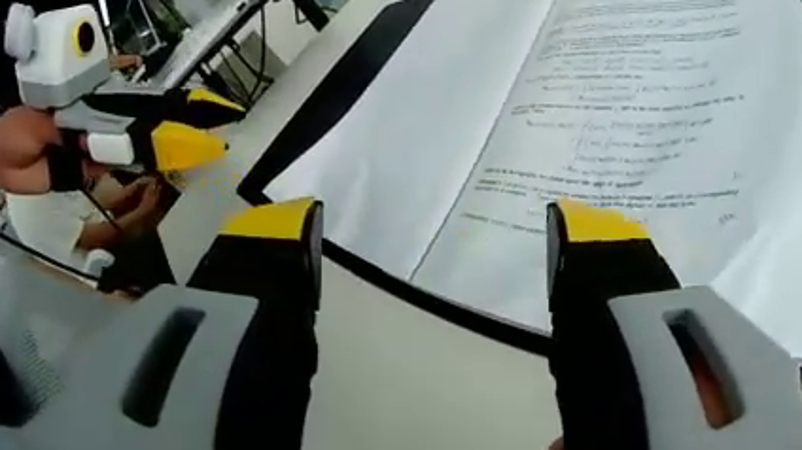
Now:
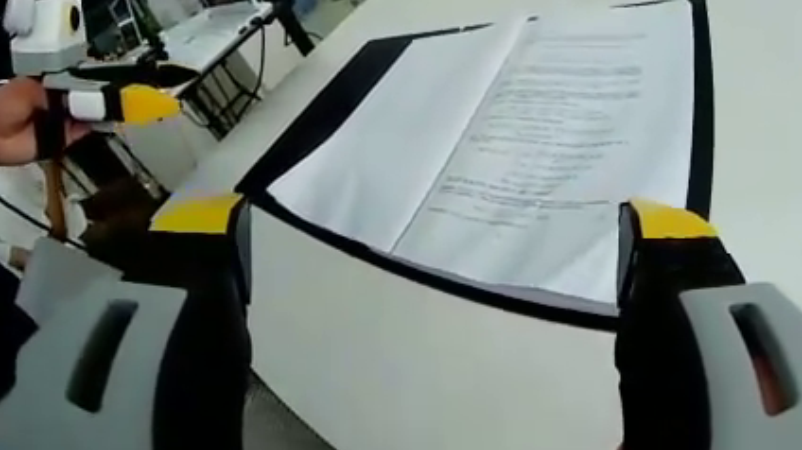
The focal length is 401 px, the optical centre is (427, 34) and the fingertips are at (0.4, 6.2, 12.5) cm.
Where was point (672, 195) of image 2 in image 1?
out of view
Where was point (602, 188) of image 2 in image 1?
[718, 170]
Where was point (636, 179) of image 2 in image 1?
[766, 150]
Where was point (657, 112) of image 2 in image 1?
[769, 52]
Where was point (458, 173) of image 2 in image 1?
[501, 161]
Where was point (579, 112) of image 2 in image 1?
[663, 61]
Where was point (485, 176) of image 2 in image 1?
[541, 164]
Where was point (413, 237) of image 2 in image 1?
[441, 257]
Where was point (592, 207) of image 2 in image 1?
[709, 201]
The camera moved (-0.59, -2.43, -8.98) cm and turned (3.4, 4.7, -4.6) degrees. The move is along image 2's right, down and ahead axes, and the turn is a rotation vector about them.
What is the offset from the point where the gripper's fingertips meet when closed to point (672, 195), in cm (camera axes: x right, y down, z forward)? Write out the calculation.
In image 1: out of view, so can't triangulate
Depth by eye ~ 18.9 cm
Right of the camera ~ 14.4 cm
Down from the camera ~ 9.4 cm
From the fingertips = (right, down, depth) - fingertips = (14.4, 9.4, 18.9) - (0.4, 6.2, 12.5) = (14.0, 3.2, 6.4) cm
Between the fingers? no
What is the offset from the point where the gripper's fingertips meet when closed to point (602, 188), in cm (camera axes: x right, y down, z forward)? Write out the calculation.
In image 1: (718, 170)
Lens distortion: too large to triangulate
Depth by eye ~ 22.1 cm
Right of the camera ~ 11.0 cm
Down from the camera ~ 9.6 cm
From the fingertips = (right, down, depth) - fingertips = (11.0, 9.6, 22.1) - (0.4, 6.2, 12.5) = (10.6, 3.4, 9.6) cm
Between the fingers? no
